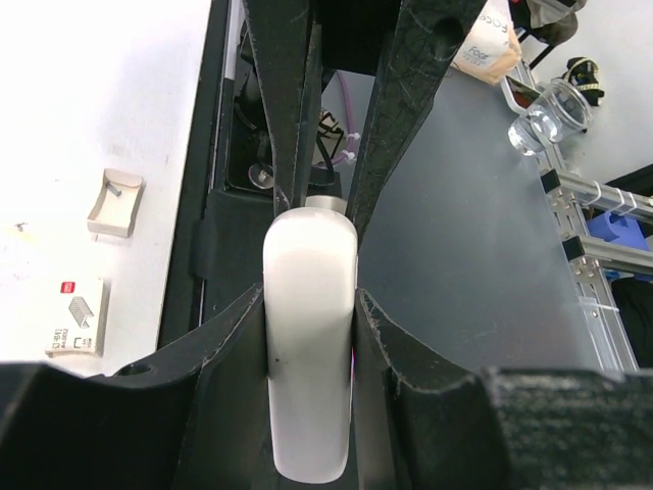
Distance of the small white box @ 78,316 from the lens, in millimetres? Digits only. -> 270
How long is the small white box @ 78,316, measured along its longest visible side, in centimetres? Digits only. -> 5.1
